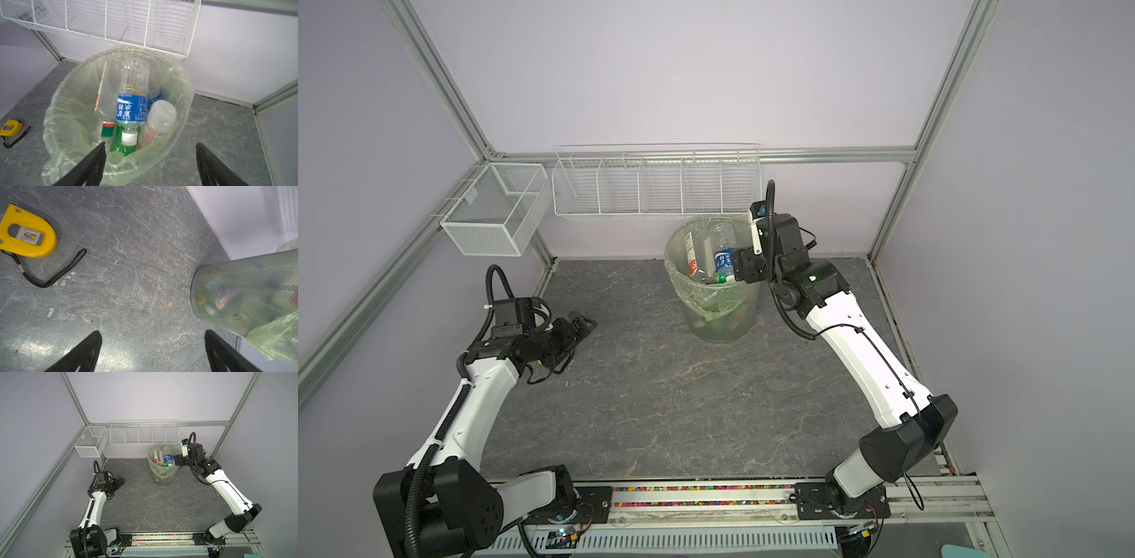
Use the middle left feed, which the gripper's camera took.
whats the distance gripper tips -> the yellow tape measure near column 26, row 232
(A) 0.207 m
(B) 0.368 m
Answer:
A
